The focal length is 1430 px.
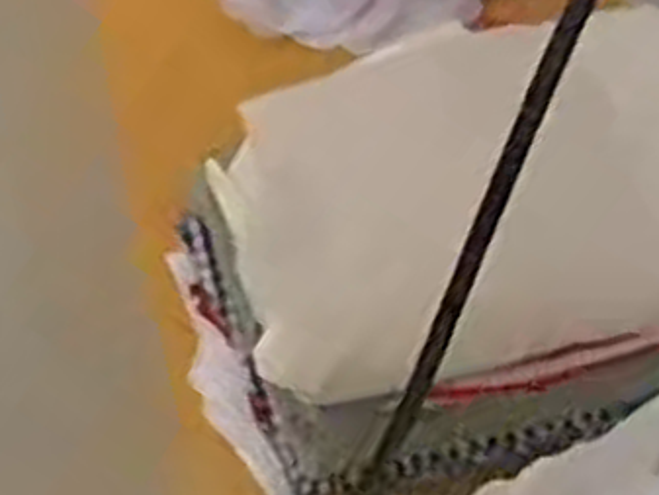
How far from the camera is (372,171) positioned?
2.578ft

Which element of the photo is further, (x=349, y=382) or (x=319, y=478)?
(x=319, y=478)

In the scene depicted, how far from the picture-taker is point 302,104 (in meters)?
0.784

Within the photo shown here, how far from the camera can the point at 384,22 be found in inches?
40.77

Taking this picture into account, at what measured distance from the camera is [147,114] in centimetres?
95.7

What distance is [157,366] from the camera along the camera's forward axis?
3.004 ft

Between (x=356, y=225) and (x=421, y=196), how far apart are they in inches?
1.57

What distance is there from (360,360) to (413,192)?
0.101m

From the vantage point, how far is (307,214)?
0.772m

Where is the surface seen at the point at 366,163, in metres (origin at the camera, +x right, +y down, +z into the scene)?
(0.020, -0.046, 0.786)

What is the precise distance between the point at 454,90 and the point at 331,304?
0.143 metres

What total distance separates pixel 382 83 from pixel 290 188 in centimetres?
8.2

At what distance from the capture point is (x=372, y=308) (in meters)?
0.766

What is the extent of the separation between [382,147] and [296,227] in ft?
0.222

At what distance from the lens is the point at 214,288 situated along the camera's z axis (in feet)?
2.990

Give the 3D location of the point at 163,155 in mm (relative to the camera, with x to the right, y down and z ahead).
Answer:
(-112, -62, 954)

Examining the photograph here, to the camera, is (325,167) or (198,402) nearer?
(325,167)

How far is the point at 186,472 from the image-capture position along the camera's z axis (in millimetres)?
900

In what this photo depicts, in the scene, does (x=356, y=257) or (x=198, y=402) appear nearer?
(x=356, y=257)

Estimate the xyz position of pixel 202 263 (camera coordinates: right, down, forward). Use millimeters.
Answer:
(-82, 10, 919)
